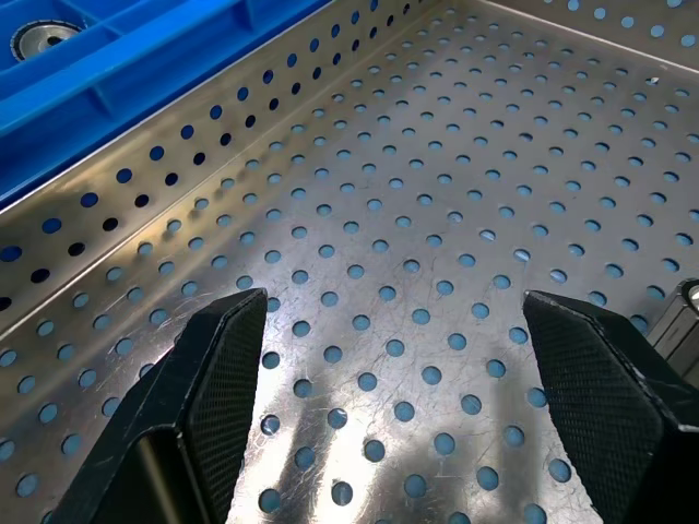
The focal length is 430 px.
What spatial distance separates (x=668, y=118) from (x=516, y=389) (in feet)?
0.537

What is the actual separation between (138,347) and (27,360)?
3.8cm

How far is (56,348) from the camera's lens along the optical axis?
0.152 metres

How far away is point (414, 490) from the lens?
0.126 meters

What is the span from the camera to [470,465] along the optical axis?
0.422 ft

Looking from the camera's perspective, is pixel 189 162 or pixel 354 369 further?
pixel 189 162

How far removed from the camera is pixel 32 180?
0.140m

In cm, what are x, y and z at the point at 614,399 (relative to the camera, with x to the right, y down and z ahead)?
(4.3, 2.2, 6.8)

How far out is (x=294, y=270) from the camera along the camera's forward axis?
0.168 meters

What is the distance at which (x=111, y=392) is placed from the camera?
144mm

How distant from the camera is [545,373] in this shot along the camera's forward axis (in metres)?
0.094

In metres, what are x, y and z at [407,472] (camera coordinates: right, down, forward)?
(0.019, 0.063, 0.128)

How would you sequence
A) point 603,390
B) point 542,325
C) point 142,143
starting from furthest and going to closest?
1. point 142,143
2. point 542,325
3. point 603,390

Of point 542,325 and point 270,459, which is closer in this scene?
point 542,325

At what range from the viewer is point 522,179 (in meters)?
0.188

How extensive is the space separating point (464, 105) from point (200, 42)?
5.00 inches

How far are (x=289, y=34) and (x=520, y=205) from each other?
12.3cm

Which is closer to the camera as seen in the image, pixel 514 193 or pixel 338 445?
pixel 338 445

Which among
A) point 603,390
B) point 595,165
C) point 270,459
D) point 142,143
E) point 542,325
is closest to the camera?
point 603,390

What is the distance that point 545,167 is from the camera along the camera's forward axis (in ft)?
0.629

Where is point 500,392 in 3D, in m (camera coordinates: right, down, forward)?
(0.051, 0.042, 0.140)

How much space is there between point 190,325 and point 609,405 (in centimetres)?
7.3

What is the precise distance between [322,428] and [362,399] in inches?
0.61
